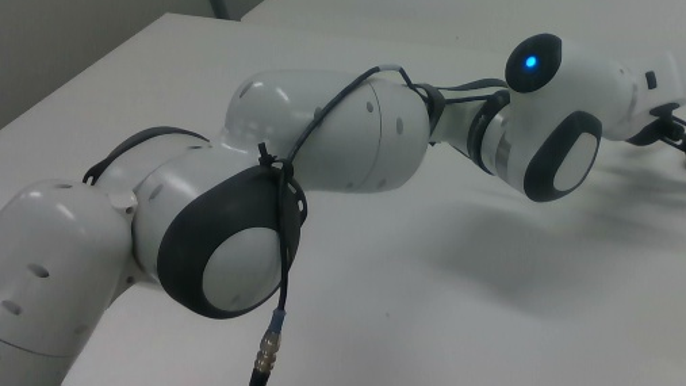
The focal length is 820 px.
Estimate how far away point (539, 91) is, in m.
0.836
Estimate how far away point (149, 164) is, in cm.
65.8
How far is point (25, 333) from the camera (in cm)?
56.8
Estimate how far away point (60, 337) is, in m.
0.584
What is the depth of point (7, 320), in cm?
56.3
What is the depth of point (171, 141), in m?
0.690
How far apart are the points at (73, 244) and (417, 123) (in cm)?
29.4
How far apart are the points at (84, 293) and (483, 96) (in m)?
0.484
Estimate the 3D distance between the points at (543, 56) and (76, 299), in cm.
48.6
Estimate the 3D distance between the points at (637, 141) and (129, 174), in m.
0.584
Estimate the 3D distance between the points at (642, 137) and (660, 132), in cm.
2.6
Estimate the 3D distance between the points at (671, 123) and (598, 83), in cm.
16.9
